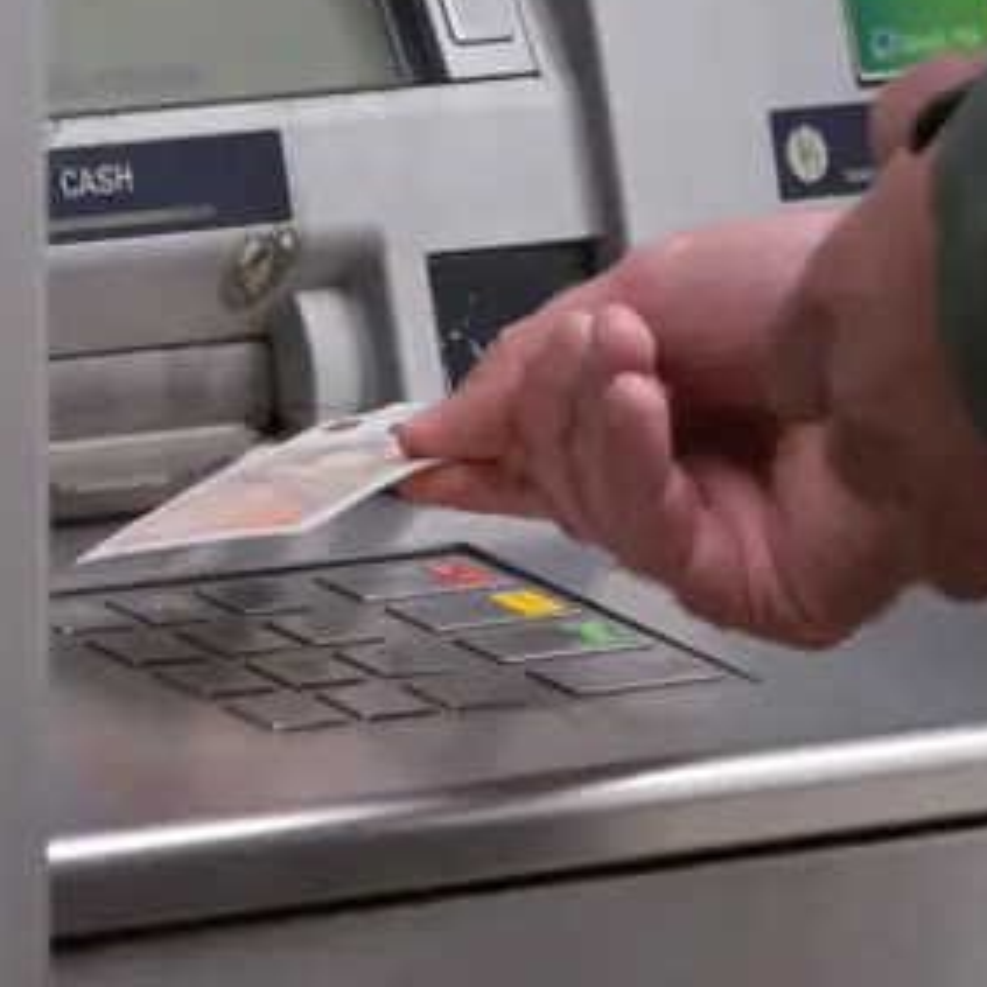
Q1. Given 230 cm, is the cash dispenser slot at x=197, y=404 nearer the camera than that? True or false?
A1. True.

